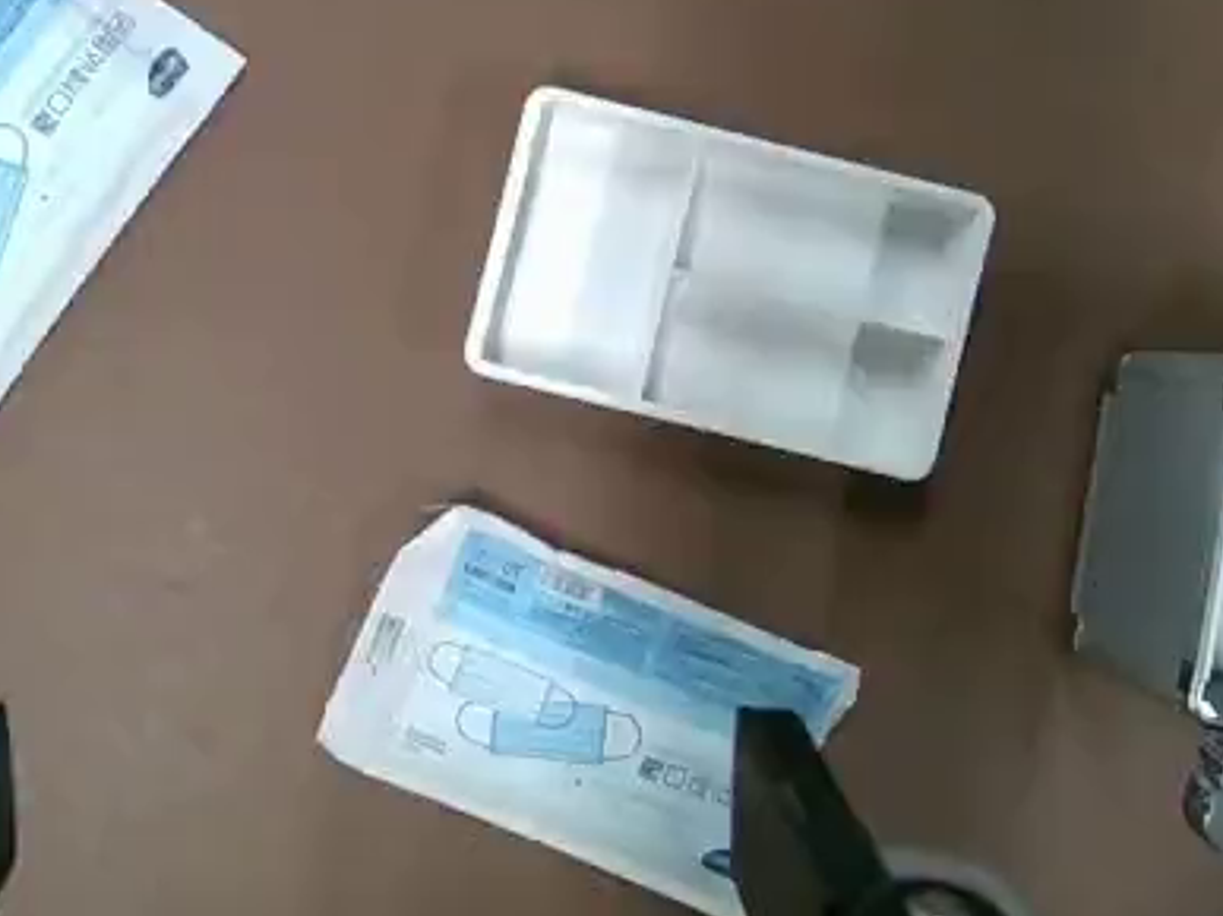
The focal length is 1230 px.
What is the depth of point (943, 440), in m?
0.63
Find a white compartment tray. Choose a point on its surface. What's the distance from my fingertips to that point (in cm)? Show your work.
Where the fingertips would meet: at (379, 724), depth ~ 15.6 cm
White compartment tray: at (696, 276), depth ~ 62.2 cm
Forward = object depth - fingertip depth = 62.2 - 15.6 = 46.6 cm
Right of the fingertips ~ 13.6 cm
Down from the fingertips ~ -7.6 cm
Distance = sqrt(forward**2 + right**2 + down**2) = sqrt(46.6**2 + 13.6**2 + (-7.6)**2) = 49.1 cm
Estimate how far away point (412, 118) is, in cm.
62.9
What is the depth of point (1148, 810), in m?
0.63
